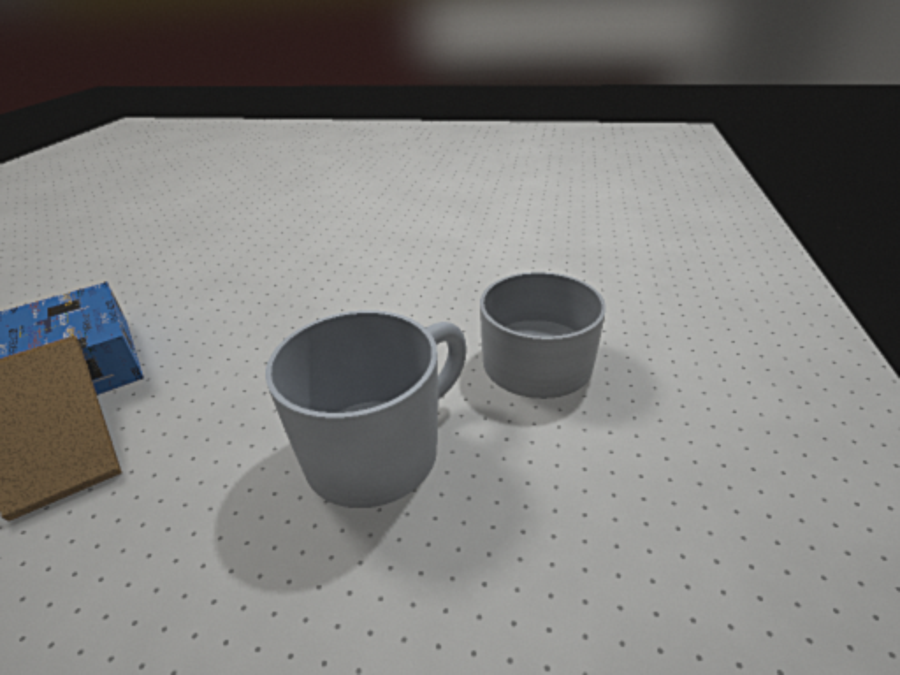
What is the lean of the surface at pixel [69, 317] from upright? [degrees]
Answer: 90°
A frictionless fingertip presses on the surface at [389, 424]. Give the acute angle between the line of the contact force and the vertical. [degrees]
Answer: 88°
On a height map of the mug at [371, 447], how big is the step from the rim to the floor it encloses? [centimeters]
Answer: 5.7 centimeters
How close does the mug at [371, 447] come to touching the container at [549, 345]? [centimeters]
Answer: 1.7 centimeters
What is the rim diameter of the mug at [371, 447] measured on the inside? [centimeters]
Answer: 7.0 centimeters
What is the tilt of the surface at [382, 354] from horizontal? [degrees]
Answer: 87°
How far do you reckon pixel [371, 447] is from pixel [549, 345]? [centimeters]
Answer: 10.8 centimeters
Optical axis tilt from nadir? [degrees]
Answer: 54°
